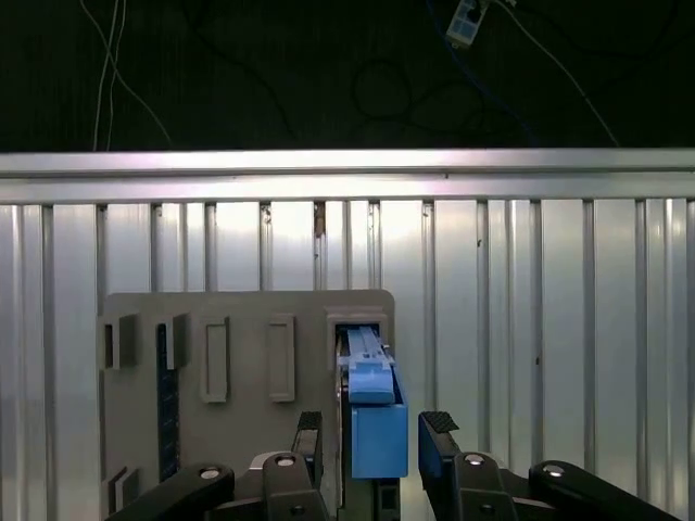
A string stretched from pixel [304, 359] to pixel [678, 421] would measure 28 cm.
The 3D distance between pixel [624, 79] and pixel [76, 102] comes to 147 cm.
Along the camera's viewing axis, pixel [402, 38] is 114 cm out.
